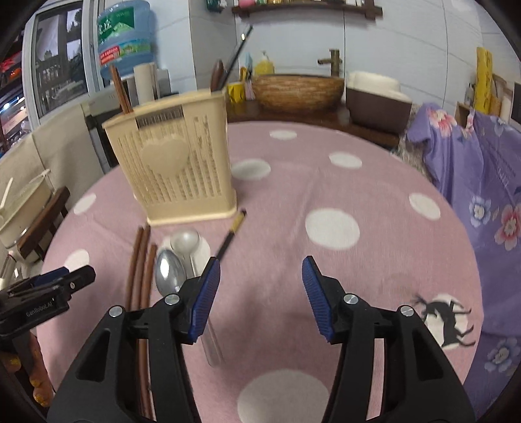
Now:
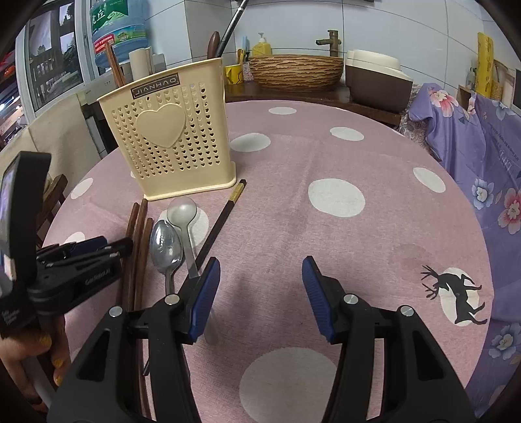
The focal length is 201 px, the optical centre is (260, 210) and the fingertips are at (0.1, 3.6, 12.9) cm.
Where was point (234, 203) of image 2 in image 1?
[235, 234]
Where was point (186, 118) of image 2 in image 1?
[189, 149]
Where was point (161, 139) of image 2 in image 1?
[164, 168]
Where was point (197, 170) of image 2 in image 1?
[199, 199]
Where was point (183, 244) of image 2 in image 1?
[186, 273]
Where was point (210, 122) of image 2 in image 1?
[212, 154]
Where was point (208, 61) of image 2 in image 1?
[212, 97]
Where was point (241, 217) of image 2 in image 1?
[241, 247]
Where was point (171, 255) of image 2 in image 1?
[175, 283]
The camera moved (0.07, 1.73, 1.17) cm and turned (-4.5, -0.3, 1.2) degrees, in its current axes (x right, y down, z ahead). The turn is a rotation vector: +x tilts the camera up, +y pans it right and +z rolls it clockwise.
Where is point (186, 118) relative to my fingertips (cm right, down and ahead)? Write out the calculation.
In image 1: (189, 149)
Lens distortion: too large to triangulate
Depth by eye ≈ 17.9 cm
Right of the camera ≈ -7.6 cm
Down from the camera ≈ -9.4 cm
From the fingertips = (right, down, depth) - fingertips = (-7.6, -9.4, 17.9) - (0.1, 3.6, 12.9) = (-7.7, -13.0, 5.0) cm
If I closed now, would that point be between the fingertips? no
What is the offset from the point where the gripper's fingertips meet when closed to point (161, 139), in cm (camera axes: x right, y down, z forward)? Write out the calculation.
In image 1: (164, 168)
Lens distortion: too large to triangulate
Depth by eye ≈ 18.8 cm
Right of the camera ≈ -10.8 cm
Down from the camera ≈ -7.7 cm
From the fingertips = (right, down, depth) - fingertips = (-10.8, -7.7, 18.8) - (0.1, 3.6, 12.9) = (-10.9, -11.3, 5.9) cm
If I closed now, would that point be between the fingertips? no
